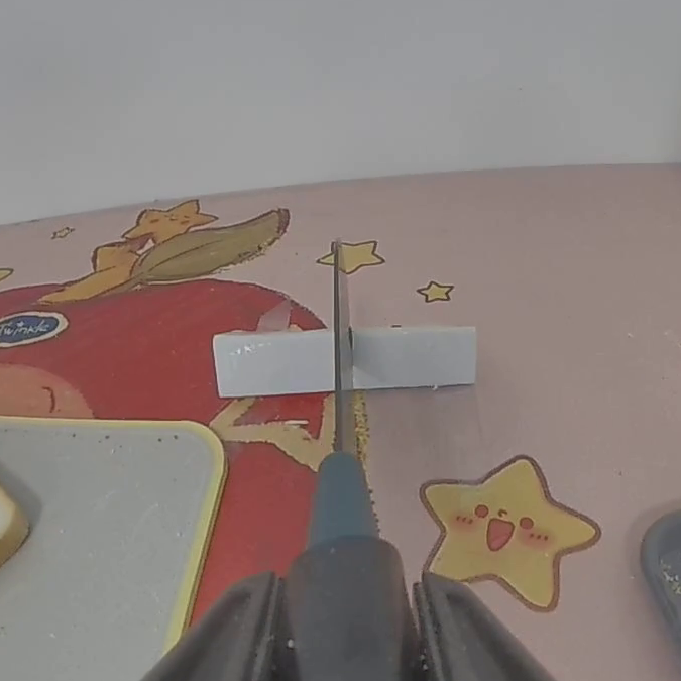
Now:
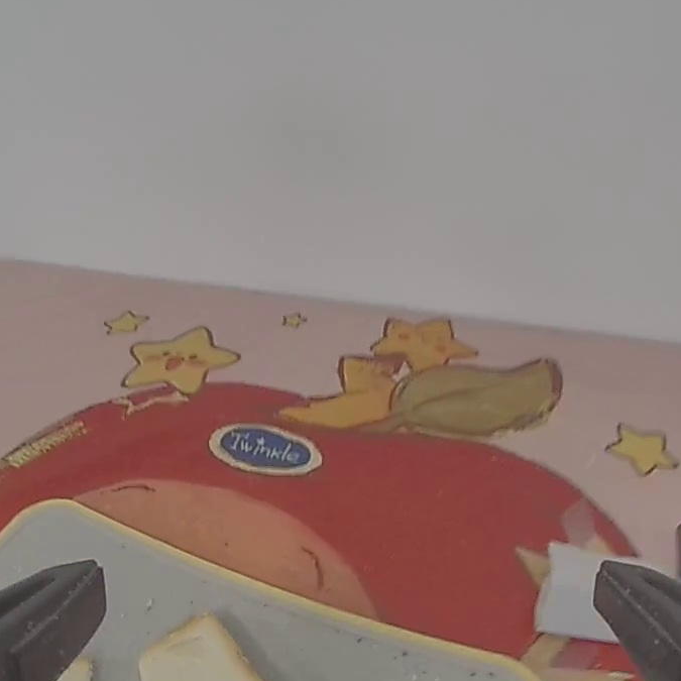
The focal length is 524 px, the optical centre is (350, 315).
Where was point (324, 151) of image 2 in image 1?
[55, 77]
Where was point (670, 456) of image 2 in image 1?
[377, 256]
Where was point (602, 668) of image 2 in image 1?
[281, 419]
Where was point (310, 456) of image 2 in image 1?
[58, 324]
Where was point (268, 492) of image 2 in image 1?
[22, 357]
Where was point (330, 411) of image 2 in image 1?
[80, 288]
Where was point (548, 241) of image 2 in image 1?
[263, 107]
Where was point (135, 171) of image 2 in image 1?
out of view
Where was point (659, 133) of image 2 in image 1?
out of view
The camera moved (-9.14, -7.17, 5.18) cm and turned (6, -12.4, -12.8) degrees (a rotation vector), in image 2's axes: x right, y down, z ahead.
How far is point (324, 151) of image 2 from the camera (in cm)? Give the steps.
Match in image 1: (55, 77)
Lens distortion: too large to triangulate
Depth ≈ 38.3 cm
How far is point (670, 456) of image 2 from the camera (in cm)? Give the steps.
Match in image 1: (377, 256)
Lens distortion: too large to triangulate
Depth ≈ 26.6 cm
